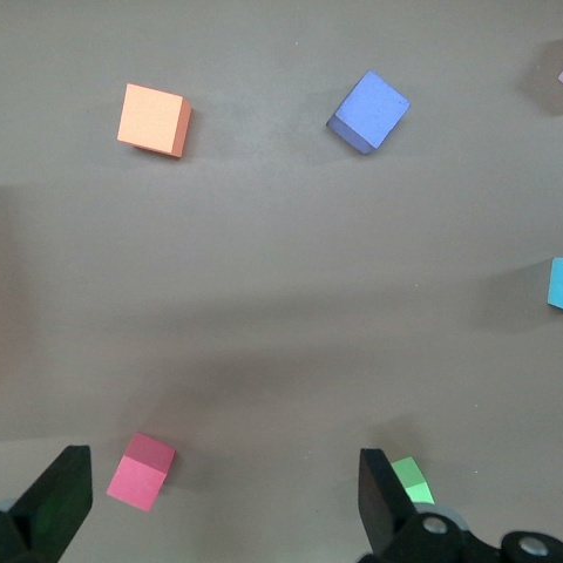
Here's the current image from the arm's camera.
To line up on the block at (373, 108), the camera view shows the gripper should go up.
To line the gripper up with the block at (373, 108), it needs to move 13.3 centimeters right.
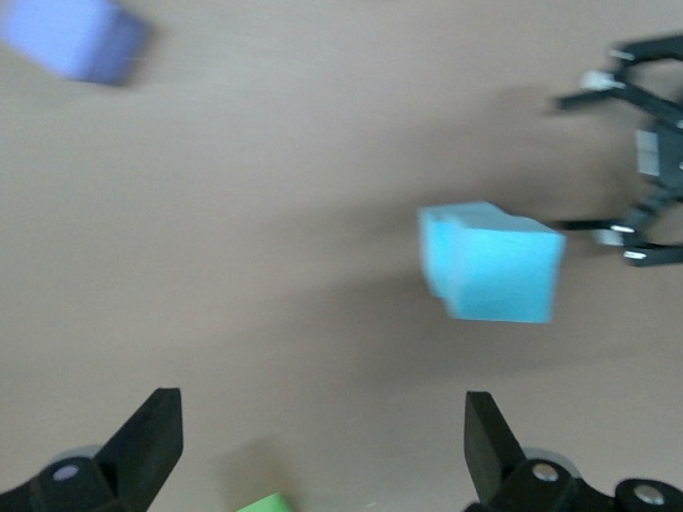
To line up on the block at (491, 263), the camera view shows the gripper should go up.
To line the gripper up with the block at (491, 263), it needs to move 9.0 centimeters right.
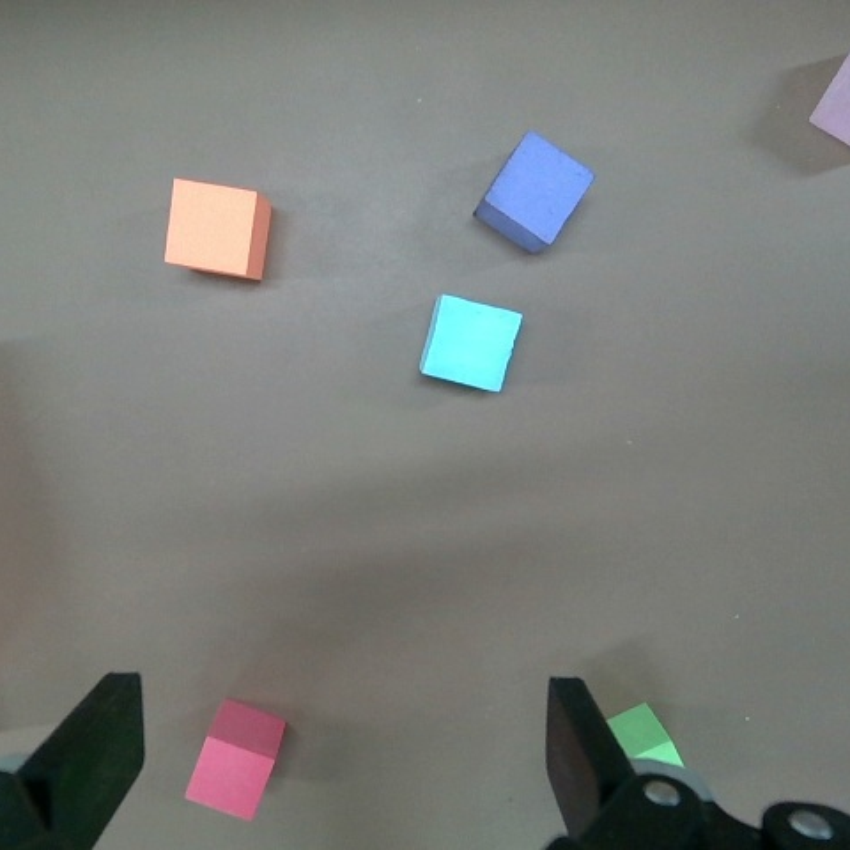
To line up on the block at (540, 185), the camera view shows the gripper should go up.
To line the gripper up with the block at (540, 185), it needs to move 11.5 centimeters right.
